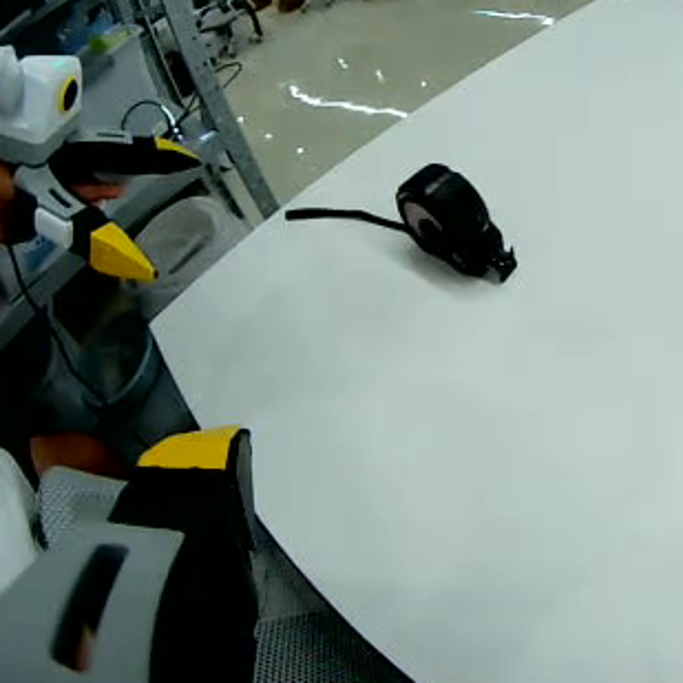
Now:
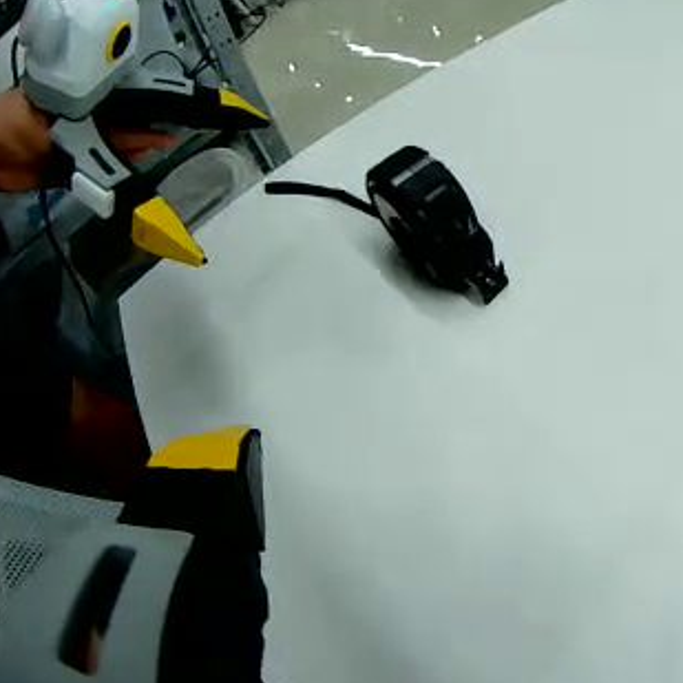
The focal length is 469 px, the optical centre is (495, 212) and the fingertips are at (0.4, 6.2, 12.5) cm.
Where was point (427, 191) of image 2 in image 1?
[453, 195]
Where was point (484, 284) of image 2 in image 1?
[499, 266]
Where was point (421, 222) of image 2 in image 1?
[450, 220]
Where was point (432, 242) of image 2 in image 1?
[459, 235]
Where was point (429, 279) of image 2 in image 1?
[456, 267]
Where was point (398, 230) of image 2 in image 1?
[427, 232]
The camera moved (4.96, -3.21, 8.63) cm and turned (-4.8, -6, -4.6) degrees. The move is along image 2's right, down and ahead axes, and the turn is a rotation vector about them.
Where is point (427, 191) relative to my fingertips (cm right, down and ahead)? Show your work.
In image 1: (453, 195)
Lens distortion: small
Without the rotation = (453, 195) rotated by (4.8, 6, 4.6) degrees = (505, 154)
Parallax in x = 505 - 427 = 78 px
Pixels from centre = 505 - 495 = 10 px
Depth = (focal length * move right - pixels from centre * move ahead) / parallax = (469 * 4.96 - 10 * 8.63) / 78 = (2326.24 - 86.3) / 78 = 2239.94 / 78 = 28.7 cm
Right of the camera = (x - centre x) * depth / focal length = (427 - 495) * 28.7 / 469 = -4.2 cm
Down from the camera = (y - centre y) * depth / focal length = (191 - 212) * 28.7 / 469 = -1.3 cm
From the fingertips = (right, down, depth) - fingertips = (-4.2, -1.3, 28.7) - (0.4, 6.2, 12.5) = (-4.6, -7.5, 16.2) cm
If I closed now, would that point be between the fingertips? no
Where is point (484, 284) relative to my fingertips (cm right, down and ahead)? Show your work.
In image 1: (499, 266)
Lens distortion: small
Without the rotation = (499, 266) rotated by (4.8, 6, 4.6) degrees = (545, 229)
Parallax in x = 545 - 484 = 61 px
Pixels from centre = 545 - 495 = 50 px
Depth = (focal length * move right - pixels from centre * move ahead) / parallax = (469 * 4.96 - 50 * 8.63) / 61 = (2326.24 - 431.5) / 61 = 1894.74 / 61 = 31.1 cm
Right of the camera = (x - centre x) * depth / focal length = (484 - 495) * 31.1 / 469 = -0.7 cm
Down from the camera = (y - centre y) * depth / focal length = (284 - 212) * 31.1 / 469 = 4.8 cm
From the fingertips = (right, down, depth) - fingertips = (-0.7, 4.8, 31.1) - (0.4, 6.2, 12.5) = (-1.1, -1.4, 18.6) cm
If I closed now, would that point be between the fingertips? no
